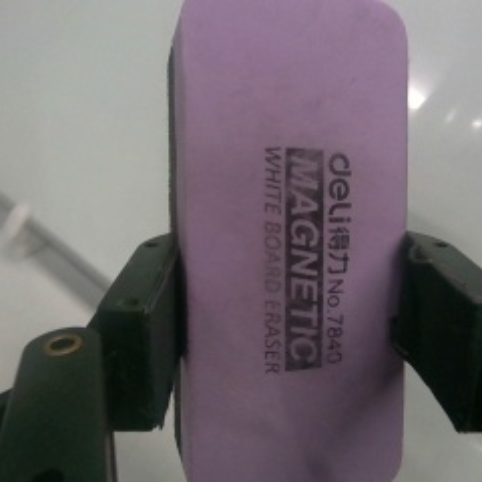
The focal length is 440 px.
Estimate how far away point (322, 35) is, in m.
0.089
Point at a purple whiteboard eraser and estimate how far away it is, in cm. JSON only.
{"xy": [290, 65], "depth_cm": 8.8}
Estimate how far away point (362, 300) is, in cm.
9.5
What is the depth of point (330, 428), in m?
0.096
